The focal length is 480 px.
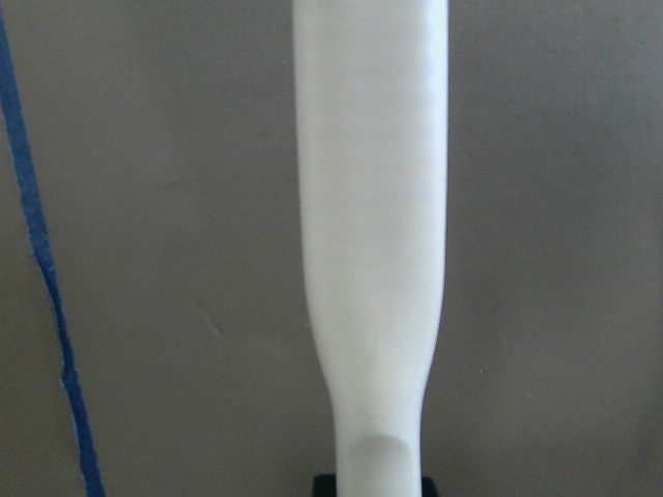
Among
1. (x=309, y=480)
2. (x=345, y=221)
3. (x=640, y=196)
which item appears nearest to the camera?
(x=345, y=221)

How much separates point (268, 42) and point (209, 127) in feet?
0.152

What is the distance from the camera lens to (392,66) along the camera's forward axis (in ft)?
0.355

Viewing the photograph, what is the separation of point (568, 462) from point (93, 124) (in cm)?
27.8

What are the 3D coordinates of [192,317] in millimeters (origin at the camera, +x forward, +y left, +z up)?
(233, 69, -34)

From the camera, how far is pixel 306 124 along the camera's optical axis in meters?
0.116

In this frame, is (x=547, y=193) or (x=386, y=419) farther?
(x=547, y=193)

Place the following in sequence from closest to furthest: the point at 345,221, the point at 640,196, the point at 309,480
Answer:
the point at 345,221, the point at 640,196, the point at 309,480

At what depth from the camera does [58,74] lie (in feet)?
0.725

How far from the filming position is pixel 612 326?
0.729 feet

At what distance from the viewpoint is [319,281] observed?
0.375 feet

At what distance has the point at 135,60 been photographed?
8.59 inches

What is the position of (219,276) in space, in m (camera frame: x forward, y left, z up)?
(0.230, 0.055, -0.014)

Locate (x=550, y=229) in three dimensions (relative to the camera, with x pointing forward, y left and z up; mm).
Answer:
(218, -99, 8)

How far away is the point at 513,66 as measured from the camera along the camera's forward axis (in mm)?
210

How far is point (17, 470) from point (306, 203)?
24.4 cm

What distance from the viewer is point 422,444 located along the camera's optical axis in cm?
23.5

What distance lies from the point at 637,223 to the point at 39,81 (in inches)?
11.09

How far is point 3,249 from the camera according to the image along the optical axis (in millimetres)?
234

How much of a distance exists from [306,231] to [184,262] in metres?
0.130

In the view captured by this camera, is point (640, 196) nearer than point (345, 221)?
No

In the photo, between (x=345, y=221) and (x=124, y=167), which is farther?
(x=124, y=167)

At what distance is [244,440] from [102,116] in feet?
0.561
